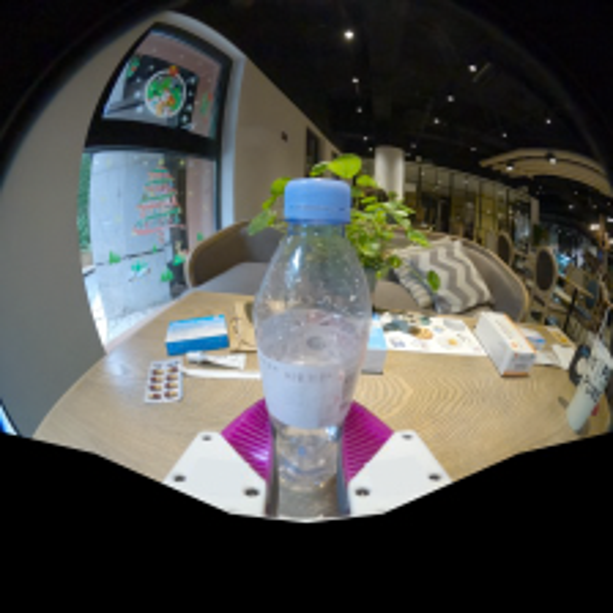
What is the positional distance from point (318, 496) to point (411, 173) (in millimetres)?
6412

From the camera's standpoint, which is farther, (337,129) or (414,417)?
(337,129)

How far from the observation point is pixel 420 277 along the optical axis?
3.722 feet

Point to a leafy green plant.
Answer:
(384, 214)

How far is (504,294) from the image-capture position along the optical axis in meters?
0.953

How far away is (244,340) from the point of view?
0.359 m

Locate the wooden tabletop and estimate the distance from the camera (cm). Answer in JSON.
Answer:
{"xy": [466, 398], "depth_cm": 25.6}

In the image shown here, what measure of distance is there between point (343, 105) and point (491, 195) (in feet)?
14.529

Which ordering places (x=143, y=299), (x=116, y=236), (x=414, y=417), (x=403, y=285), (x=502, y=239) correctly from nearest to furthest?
(x=414, y=417) → (x=116, y=236) → (x=143, y=299) → (x=403, y=285) → (x=502, y=239)

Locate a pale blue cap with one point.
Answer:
[318, 198]

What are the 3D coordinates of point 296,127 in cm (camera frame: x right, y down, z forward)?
(-14.8, -236.5, 252.0)

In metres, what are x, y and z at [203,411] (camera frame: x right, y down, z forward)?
(-0.121, 0.124, 0.239)

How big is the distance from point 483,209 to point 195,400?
274.40 inches

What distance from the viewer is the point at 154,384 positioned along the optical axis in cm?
26.5

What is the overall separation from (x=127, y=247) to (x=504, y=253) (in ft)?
11.569

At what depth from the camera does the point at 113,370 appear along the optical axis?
271 mm

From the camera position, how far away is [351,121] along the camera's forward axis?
12.894 feet

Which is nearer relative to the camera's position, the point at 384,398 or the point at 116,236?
the point at 384,398

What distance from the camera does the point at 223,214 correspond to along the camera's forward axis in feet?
5.337

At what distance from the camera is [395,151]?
405.2 centimetres
